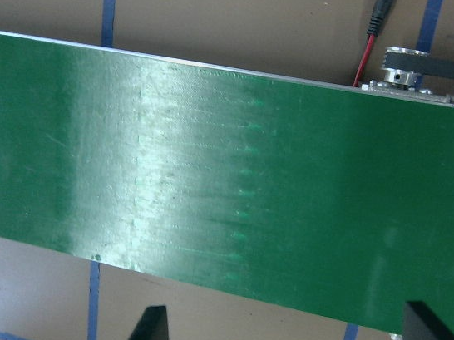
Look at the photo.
| the belt seen at (234, 179) forward separation from the gripper tips along the gripper's axis (inches) | 3.7 |
| Wrist-cam up/down from the gripper axis toward the belt seen at (234, 179) | up |
| L/R of the belt seen at (234, 179) w.r.t. gripper | left |
